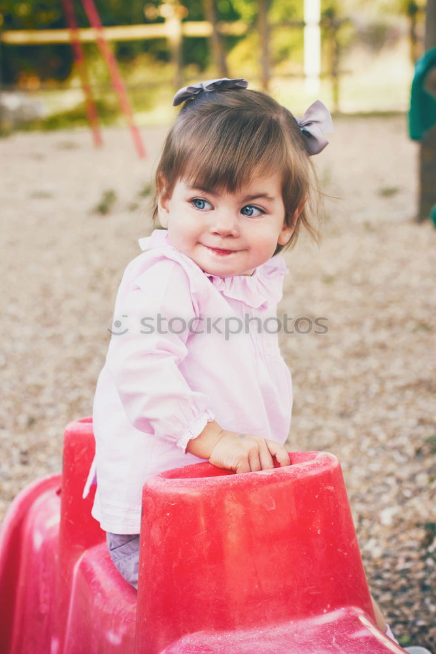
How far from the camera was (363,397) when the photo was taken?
9.14ft

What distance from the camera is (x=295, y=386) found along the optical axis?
2.92 meters

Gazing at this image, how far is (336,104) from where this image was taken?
36.6 ft

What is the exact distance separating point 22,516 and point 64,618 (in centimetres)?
33

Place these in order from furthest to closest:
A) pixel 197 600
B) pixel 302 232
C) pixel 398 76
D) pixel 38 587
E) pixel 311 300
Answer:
pixel 398 76, pixel 302 232, pixel 311 300, pixel 38 587, pixel 197 600

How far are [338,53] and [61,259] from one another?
26.6 ft

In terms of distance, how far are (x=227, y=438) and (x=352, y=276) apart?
10.5 ft

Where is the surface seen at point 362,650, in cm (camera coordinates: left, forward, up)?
(-20, 99, -44)

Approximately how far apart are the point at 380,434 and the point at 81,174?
5521mm

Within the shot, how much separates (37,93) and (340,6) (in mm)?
7421

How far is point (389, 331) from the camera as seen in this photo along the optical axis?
3396 mm

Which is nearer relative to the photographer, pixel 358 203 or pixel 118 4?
pixel 358 203

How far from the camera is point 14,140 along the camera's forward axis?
9484mm

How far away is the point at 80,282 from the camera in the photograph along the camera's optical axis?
4.20m

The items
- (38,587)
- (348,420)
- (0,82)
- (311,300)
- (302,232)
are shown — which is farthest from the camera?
(0,82)

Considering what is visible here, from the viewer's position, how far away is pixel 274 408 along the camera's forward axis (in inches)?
51.8

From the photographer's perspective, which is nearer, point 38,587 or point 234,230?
point 234,230

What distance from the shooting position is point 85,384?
2980 millimetres

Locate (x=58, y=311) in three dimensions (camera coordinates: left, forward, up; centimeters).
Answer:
(83, 381, 8)

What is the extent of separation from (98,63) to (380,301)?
34.4 ft

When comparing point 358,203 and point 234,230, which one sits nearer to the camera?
point 234,230

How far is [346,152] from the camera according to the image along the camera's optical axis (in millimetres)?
8156

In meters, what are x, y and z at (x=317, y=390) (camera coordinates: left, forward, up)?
(-0.39, 2.88, -0.25)
